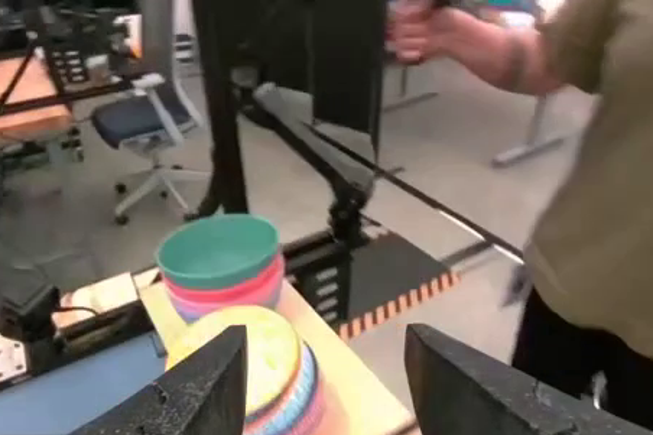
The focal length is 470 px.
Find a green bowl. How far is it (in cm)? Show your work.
Pixel: (217, 252)
Endpoints: (159, 266), (277, 237)
Apparent size = √((277 − 159)² + (266 − 237)²) = 122 px
Physical size ≈ 15.1 cm
Distance = focal length × physical size ÷ apparent size = 470 × 15.1 ÷ 122 = 58.2 cm
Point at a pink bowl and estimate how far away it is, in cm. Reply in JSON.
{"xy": [230, 294], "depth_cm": 54.0}
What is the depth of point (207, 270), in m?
0.621
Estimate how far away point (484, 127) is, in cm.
333.4
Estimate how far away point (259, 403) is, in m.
0.380
